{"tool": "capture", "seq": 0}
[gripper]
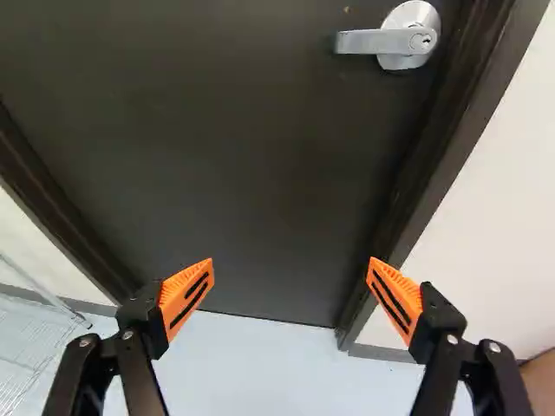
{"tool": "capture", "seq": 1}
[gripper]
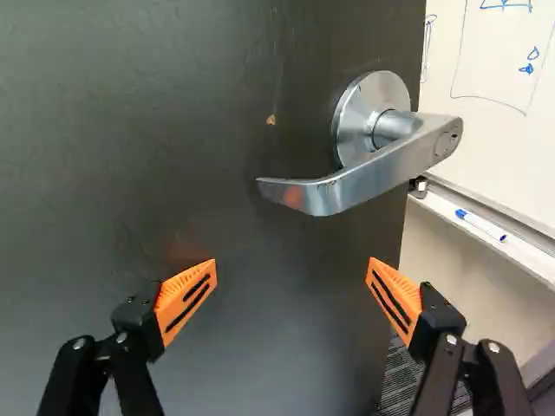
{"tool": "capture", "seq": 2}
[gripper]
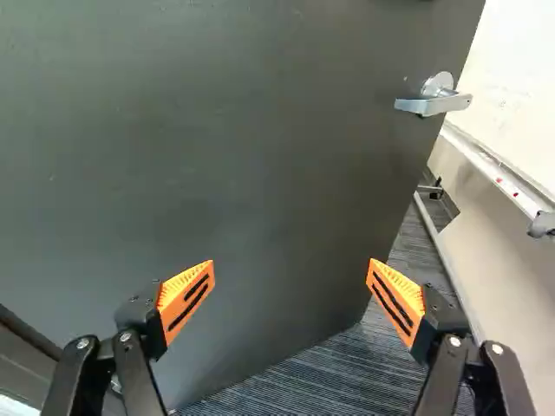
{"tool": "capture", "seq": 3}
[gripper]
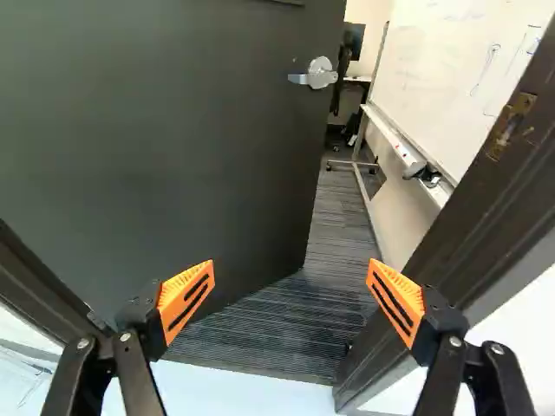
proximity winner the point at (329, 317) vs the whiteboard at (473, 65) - the whiteboard at (473, 65)
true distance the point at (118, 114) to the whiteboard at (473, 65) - 108.3 centimeters
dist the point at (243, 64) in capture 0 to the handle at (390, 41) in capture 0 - 22.9 centimeters
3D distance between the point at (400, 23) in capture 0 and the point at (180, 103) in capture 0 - 39.1 centimeters
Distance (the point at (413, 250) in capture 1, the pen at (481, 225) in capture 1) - 44.9 centimeters
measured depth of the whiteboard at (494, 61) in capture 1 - 40.2 centimeters
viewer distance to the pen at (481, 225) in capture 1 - 48.7 centimeters
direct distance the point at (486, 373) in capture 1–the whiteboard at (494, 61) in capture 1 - 60.2 centimeters
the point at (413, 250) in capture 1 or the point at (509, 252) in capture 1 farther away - the point at (413, 250) in capture 1
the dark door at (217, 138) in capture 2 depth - 30.5 centimeters
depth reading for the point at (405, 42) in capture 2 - 33.6 centimeters
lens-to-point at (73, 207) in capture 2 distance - 28.1 centimeters
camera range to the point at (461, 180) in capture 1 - 55.6 centimeters
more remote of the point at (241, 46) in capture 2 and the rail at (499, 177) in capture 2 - the rail at (499, 177) in capture 2
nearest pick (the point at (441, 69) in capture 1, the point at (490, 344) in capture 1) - the point at (490, 344) in capture 1
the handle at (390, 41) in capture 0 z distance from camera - 25.3 centimeters
